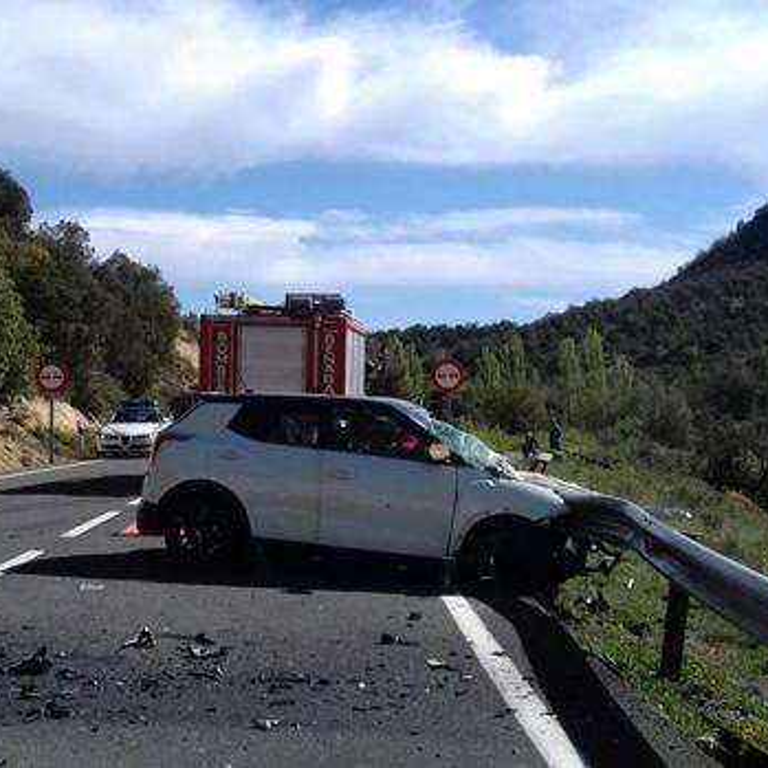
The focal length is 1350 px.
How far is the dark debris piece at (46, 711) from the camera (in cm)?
685.9
